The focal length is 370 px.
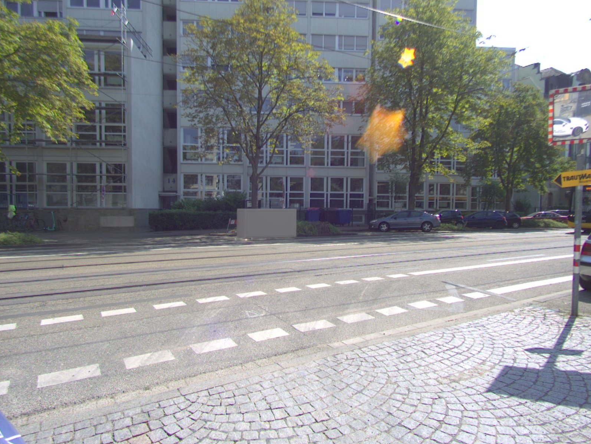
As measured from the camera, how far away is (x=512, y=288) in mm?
7177

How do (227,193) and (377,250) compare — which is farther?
(227,193)

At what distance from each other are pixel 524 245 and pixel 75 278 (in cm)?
1662

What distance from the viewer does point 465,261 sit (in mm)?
10443

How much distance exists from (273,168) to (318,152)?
22.6ft

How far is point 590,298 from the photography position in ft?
21.6

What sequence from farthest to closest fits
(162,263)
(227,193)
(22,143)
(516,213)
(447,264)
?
(516,213), (227,193), (22,143), (447,264), (162,263)

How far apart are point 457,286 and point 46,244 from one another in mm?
13409

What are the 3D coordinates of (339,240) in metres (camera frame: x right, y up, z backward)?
(1.98, -0.83, -17.04)

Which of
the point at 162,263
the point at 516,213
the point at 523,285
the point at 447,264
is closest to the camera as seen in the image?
the point at 523,285

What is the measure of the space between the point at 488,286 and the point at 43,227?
2154 centimetres

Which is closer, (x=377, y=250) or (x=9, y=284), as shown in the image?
(x=9, y=284)

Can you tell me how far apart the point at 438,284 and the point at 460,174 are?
3011 cm

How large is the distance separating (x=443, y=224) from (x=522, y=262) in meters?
17.9

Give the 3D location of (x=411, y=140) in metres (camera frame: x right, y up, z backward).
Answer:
(8.99, 6.16, -29.20)

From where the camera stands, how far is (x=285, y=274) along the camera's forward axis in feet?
25.6

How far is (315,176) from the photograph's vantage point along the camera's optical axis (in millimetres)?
33256

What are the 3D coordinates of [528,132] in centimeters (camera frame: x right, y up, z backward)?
(1865, 701, -3075)

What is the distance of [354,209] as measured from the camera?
3378 cm

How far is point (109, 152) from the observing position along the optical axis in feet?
75.2

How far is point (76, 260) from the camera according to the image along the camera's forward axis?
9092 mm

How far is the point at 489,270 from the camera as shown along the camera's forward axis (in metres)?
8.97

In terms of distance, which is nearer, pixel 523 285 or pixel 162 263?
pixel 523 285
